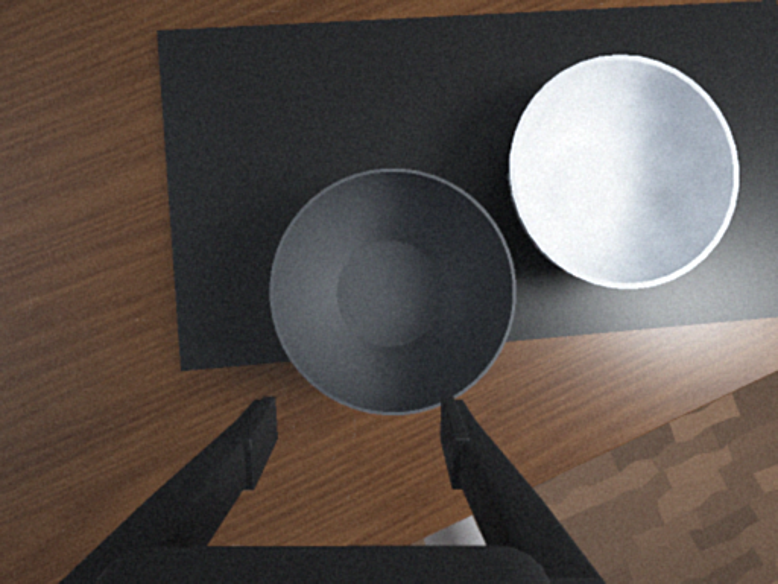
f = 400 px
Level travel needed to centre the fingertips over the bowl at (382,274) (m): 0.056
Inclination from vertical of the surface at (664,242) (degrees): 41
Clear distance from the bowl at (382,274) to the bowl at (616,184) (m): 0.024
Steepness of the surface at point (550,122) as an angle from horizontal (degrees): 44
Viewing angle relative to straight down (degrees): 3
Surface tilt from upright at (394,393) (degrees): 24
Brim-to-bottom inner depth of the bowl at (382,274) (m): 0.057
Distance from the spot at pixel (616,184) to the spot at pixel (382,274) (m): 0.186
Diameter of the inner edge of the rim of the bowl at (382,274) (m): 0.137
